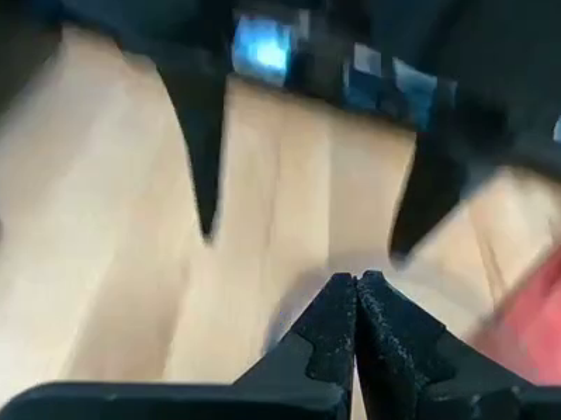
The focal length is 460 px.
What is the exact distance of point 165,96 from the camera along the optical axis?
0.397 meters

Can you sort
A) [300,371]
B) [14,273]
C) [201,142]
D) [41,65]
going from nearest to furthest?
[300,371] < [201,142] < [14,273] < [41,65]

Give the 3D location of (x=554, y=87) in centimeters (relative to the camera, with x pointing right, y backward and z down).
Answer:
(5.4, -8.6, -2.4)

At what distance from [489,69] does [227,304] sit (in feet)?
0.758

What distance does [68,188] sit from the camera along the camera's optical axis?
0.307 m

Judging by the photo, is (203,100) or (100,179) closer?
(203,100)

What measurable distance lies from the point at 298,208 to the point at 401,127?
0.187 meters

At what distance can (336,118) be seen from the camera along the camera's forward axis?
1.481ft

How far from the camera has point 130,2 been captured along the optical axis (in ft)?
0.360

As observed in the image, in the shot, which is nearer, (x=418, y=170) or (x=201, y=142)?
(x=201, y=142)

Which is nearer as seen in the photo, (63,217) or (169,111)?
(63,217)

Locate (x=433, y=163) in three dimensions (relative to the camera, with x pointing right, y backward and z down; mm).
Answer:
(63, -185, -19)

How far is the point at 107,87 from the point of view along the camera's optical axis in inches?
15.06

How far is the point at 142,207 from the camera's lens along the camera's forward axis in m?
0.315

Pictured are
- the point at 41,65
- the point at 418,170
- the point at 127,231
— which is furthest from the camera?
the point at 41,65

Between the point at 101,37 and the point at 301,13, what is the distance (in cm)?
34.8

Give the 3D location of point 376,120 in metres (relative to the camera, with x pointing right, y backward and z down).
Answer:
(0.100, -0.471, -0.094)

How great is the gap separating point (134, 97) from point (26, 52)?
8.1 centimetres

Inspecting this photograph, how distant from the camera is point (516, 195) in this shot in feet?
1.510

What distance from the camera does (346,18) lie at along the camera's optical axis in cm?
13.4

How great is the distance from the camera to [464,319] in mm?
332

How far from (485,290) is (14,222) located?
1.110ft

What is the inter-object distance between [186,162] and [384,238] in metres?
0.167
